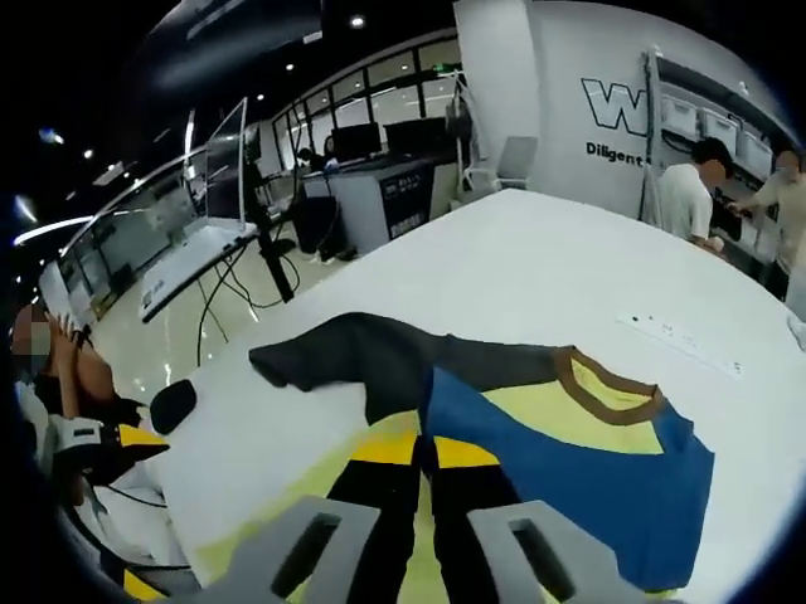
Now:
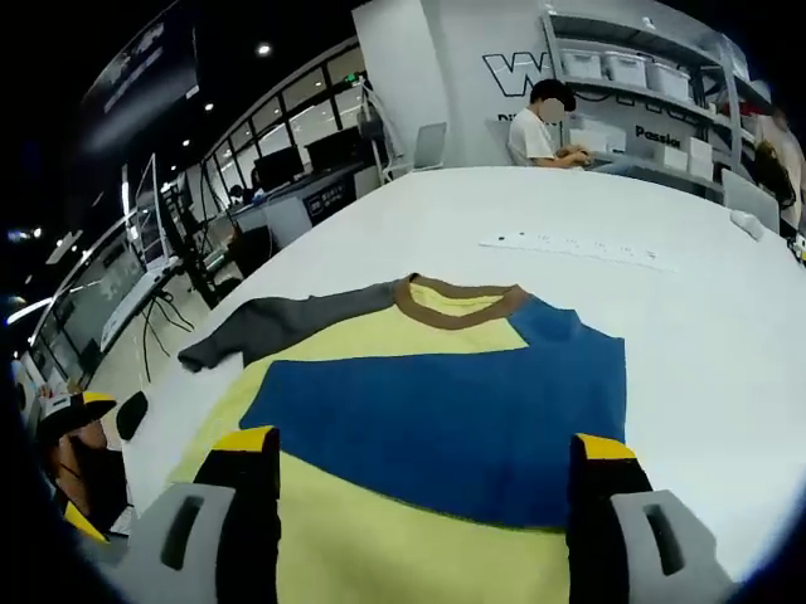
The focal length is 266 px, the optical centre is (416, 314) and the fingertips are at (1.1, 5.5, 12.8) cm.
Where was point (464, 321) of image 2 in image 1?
[619, 417]
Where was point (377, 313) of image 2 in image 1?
[542, 386]
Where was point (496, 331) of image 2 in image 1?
[643, 433]
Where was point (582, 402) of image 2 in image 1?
[685, 506]
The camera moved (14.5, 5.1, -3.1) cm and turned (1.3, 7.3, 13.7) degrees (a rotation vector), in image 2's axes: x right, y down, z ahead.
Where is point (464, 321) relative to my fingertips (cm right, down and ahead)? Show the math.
Same point in image 1: (619, 417)
Lens distortion: too large to triangulate
Depth ≈ 23.5 cm
Right of the camera = (x - centre x) × depth / focal length = (464 - 416) × 23.5 / 266 = 4.2 cm
Down from the camera = (y - centre y) × depth / focal length = (321 - 314) × 23.5 / 266 = 0.6 cm
From the fingertips = (right, down, depth) - fingertips = (4.2, 0.6, 23.5) - (1.1, 5.5, 12.8) = (3.1, -4.9, 10.7) cm
Between the fingers? no
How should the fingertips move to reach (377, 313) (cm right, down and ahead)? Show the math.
Same point in image 1: (542, 386)
Lens distortion: too large to triangulate
Depth ≈ 27.1 cm
Right of the camera = (x - centre x) × depth / focal length = (377 - 416) × 27.1 / 266 = -4.0 cm
Down from the camera = (y - centre y) × depth / focal length = (313 - 314) × 27.1 / 266 = -0.1 cm
From the fingertips = (right, down, depth) - fingertips = (-4.0, -0.1, 27.1) - (1.1, 5.5, 12.8) = (-5.1, -5.6, 14.3) cm
Between the fingers? no
